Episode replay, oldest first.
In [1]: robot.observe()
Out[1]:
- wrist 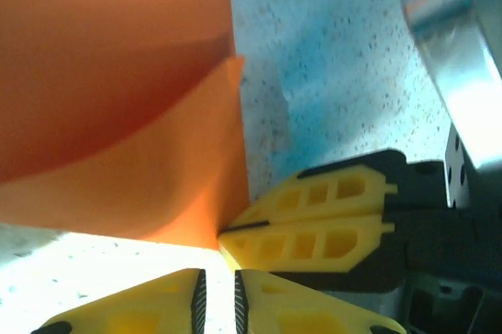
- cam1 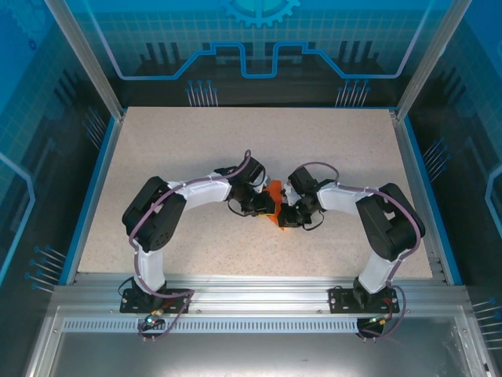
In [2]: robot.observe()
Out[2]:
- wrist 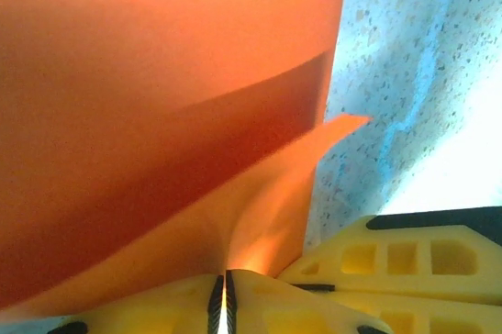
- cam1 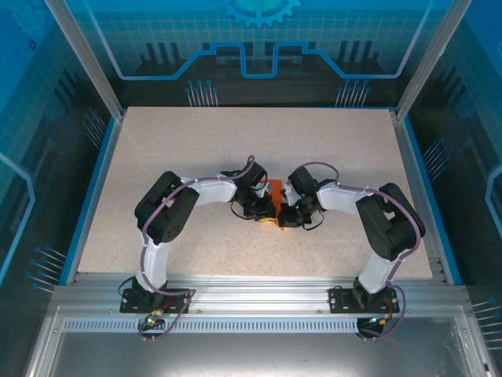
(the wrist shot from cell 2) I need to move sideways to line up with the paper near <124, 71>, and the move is 1.4 centimetres to the left.
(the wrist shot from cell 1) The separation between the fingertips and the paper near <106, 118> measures 5.3 centimetres.
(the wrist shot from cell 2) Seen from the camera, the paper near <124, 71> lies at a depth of 5.3 centimetres.
